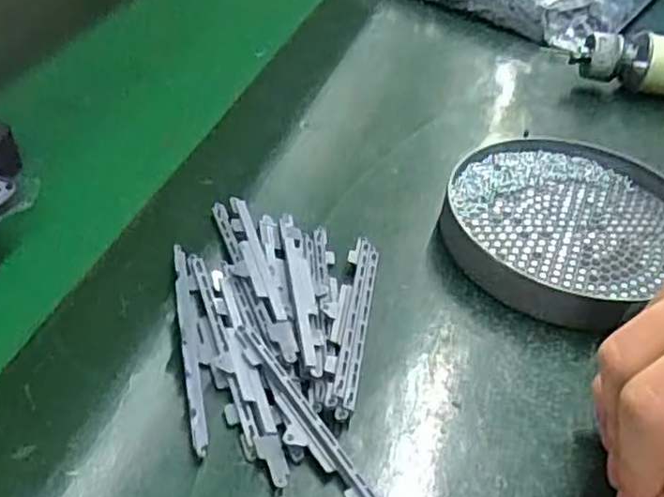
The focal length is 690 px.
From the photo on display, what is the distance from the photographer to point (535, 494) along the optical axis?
0.726ft

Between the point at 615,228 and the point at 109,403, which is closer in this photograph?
the point at 109,403

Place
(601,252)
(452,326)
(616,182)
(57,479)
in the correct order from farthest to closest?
(616,182), (601,252), (452,326), (57,479)

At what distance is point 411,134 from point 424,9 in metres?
0.17

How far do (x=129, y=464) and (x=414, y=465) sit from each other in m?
0.09

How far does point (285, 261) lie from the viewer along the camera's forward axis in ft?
0.95

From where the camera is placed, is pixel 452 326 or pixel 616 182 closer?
pixel 452 326

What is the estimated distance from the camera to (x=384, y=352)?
0.26m

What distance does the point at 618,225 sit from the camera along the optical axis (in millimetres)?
324

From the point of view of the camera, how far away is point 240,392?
0.23 metres

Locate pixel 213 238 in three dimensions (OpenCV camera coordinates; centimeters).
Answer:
(-5.1, -0.4, 29.3)

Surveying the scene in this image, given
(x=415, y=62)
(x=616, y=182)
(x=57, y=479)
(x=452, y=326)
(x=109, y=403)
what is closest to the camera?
(x=57, y=479)

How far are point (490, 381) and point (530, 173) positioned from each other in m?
0.13

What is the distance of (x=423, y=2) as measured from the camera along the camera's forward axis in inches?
20.01

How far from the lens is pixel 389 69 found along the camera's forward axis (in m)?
0.44

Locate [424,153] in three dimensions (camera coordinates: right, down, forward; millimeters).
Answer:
(48, -50, 369)

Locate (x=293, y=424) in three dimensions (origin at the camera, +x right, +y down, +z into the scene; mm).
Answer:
(-13, 58, 224)

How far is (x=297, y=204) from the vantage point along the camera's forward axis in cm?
32.0

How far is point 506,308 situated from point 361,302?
0.06 meters

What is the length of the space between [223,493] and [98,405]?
0.171 ft

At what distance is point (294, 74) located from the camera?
1.351 feet

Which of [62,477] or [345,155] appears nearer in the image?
[62,477]

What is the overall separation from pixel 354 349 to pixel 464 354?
0.04 m
